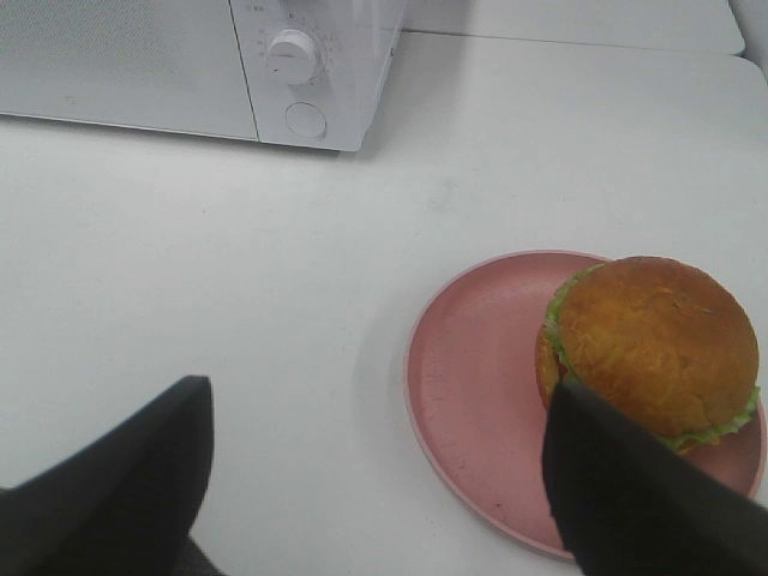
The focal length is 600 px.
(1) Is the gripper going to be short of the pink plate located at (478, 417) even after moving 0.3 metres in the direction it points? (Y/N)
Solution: N
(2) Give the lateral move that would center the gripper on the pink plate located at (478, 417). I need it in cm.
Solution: 6.1 to the right
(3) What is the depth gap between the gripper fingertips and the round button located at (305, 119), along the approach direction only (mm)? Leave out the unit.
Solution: 410
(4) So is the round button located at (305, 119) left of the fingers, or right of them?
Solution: left
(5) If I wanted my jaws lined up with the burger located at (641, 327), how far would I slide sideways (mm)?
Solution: 124 to the right
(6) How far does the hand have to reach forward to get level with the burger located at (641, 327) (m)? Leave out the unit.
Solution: 0.151
